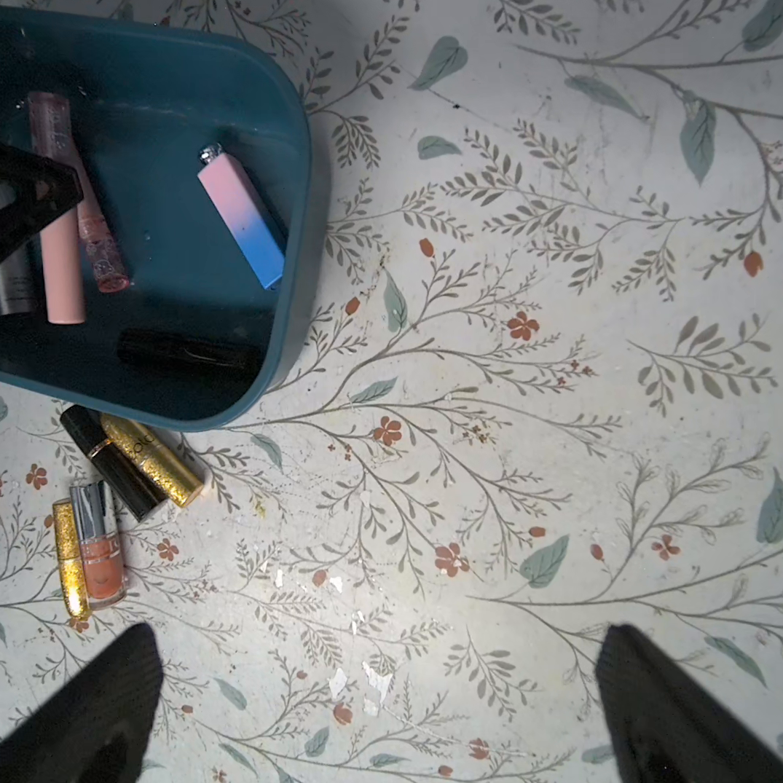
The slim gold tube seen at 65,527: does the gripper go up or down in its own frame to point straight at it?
down
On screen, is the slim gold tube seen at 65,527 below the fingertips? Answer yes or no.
no
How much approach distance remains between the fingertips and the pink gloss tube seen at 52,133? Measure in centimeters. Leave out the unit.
24.1
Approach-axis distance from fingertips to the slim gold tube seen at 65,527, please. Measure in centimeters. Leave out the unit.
17.2
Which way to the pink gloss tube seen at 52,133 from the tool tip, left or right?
left
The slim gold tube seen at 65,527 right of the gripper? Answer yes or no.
no
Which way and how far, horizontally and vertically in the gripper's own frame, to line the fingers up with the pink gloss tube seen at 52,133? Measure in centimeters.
19.2 left and 7.8 up
